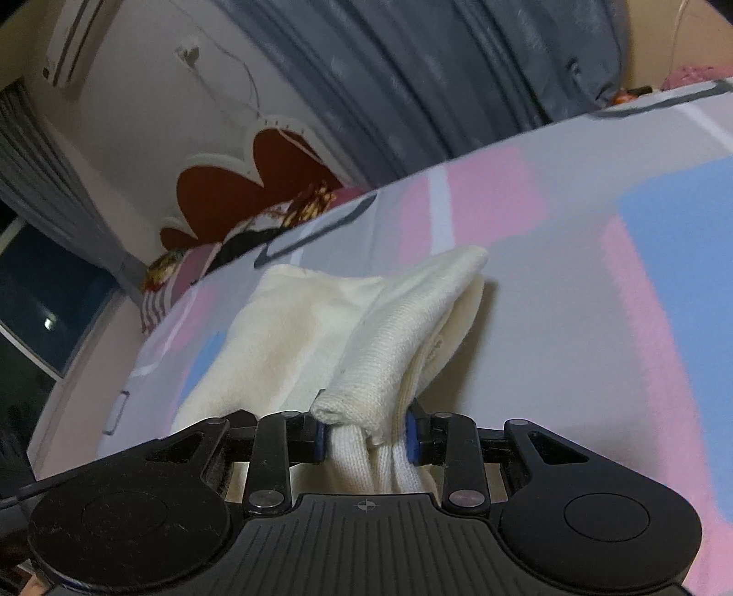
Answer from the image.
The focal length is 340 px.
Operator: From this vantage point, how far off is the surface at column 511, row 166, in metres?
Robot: 0.326 metres.
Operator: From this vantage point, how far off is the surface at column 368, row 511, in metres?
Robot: 0.055 metres.
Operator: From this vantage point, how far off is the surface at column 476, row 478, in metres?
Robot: 0.064 metres.
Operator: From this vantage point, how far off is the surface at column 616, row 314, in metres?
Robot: 0.166 metres.
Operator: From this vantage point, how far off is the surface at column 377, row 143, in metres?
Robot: 1.157 metres.
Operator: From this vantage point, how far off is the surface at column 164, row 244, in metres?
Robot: 1.885 metres.
